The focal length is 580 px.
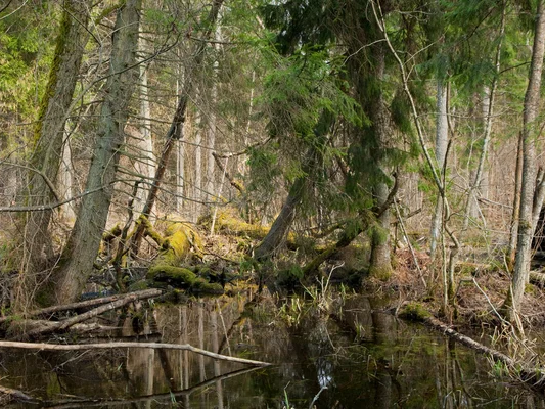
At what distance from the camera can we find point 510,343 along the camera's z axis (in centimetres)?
663

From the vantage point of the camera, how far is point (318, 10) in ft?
34.3

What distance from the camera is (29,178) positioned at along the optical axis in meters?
7.51

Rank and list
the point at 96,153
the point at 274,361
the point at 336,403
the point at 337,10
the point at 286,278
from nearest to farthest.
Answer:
the point at 336,403, the point at 274,361, the point at 96,153, the point at 337,10, the point at 286,278

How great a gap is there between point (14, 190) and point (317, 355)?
441 cm

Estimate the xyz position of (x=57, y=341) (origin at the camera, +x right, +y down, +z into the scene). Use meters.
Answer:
(-2.77, 1.76, 7.40)

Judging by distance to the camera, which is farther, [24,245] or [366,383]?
[24,245]

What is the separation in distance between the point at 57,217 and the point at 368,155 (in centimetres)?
584

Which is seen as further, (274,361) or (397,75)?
(397,75)

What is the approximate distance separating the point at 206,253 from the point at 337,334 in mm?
6972

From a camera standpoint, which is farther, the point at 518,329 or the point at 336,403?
the point at 518,329

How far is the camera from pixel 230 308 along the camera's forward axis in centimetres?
1046

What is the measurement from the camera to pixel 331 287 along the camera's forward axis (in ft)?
41.0

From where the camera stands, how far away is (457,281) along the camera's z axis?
9.37 m

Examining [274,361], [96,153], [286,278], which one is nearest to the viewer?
[274,361]

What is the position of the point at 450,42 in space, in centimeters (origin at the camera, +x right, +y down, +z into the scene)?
(268, -245, 879)

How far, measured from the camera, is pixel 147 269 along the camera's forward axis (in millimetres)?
12937

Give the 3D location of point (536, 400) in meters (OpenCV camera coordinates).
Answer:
(2.35, 1.75, 5.22)

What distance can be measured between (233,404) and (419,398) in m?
1.73

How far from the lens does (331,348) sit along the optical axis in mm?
7419

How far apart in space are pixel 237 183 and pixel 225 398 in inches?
380

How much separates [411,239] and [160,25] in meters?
8.49

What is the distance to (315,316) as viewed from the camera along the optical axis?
31.4 ft
